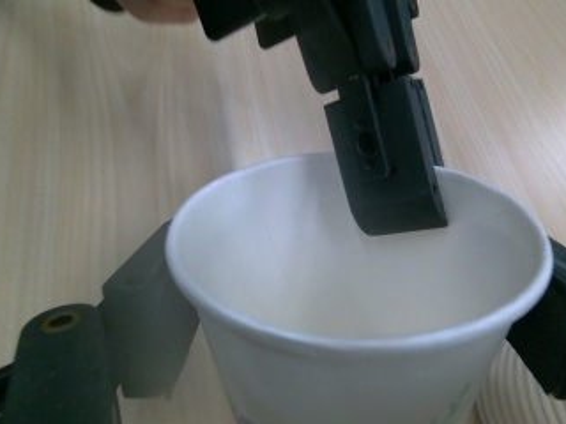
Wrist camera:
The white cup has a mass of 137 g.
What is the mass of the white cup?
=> The mass of the white cup is 137 g.
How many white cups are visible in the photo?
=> One.
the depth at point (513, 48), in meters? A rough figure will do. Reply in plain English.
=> Around 0.35 metres.
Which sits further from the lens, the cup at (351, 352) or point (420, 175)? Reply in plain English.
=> Point (420, 175), it's more distant.
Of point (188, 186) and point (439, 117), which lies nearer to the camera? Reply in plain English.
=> Going with point (188, 186).
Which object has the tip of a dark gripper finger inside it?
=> The white cup.
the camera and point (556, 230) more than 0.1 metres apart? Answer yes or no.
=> Yes.
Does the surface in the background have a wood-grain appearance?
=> Yes, it does.
